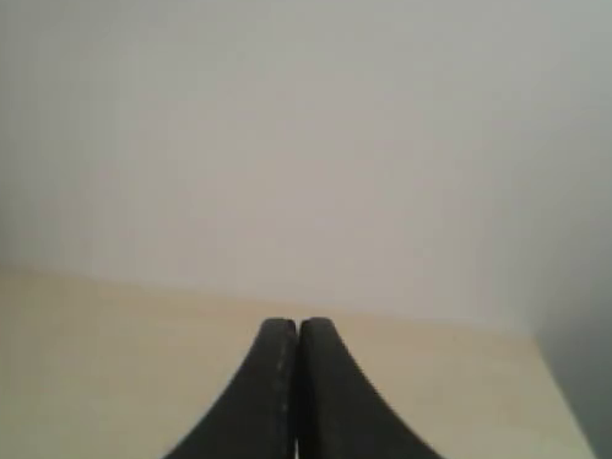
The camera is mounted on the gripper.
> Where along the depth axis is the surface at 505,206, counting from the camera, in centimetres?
Close to 66.0 cm.
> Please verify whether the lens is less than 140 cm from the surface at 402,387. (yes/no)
Yes
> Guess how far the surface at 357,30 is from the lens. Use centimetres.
Close to 53.6 cm.
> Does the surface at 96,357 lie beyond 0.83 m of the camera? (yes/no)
No
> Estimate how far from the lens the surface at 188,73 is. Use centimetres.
Around 55.5 cm.
